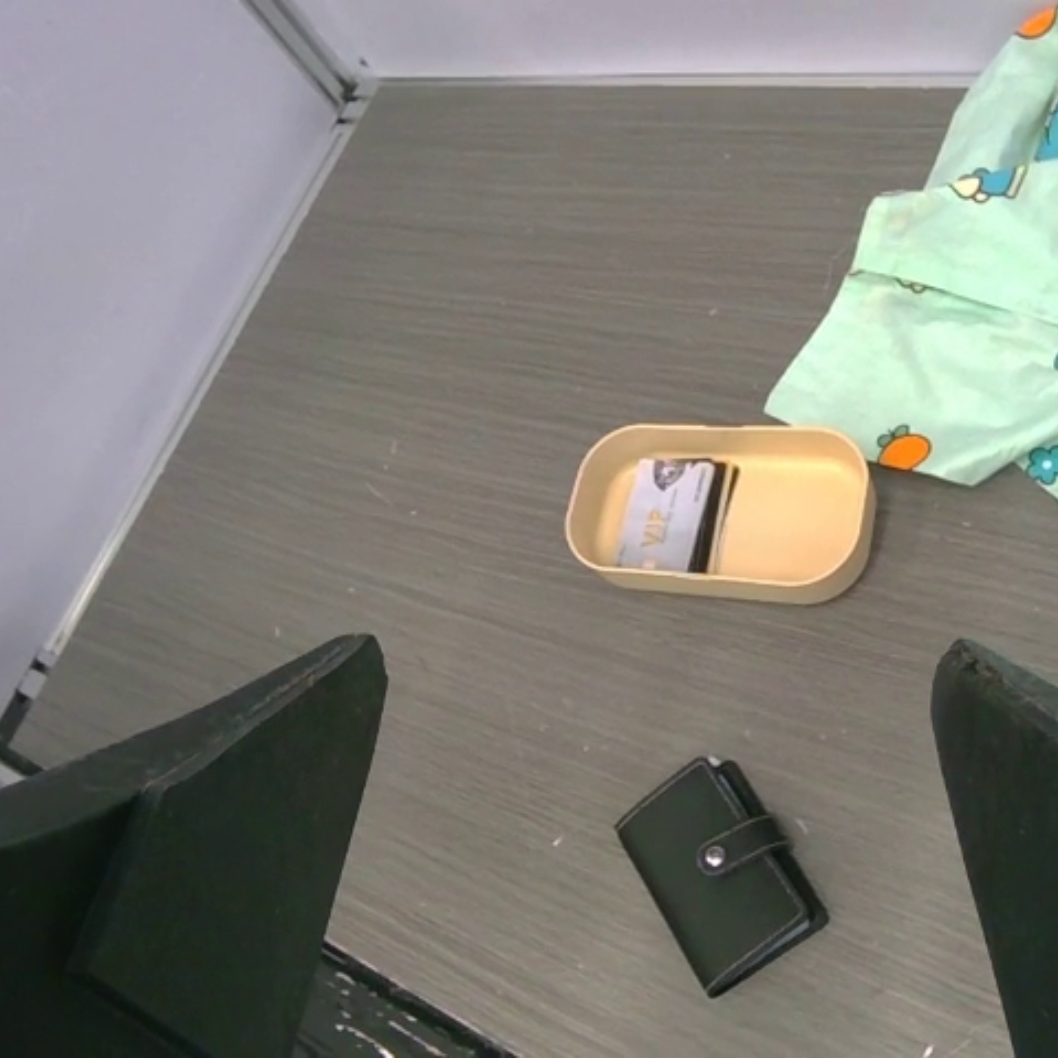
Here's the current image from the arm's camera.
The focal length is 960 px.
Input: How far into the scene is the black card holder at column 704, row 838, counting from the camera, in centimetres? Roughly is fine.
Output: 52 centimetres
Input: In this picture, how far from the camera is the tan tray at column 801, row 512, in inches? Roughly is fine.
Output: 23 inches
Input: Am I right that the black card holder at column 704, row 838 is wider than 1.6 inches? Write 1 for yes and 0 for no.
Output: 1
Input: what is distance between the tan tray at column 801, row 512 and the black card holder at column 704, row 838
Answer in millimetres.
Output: 204 millimetres
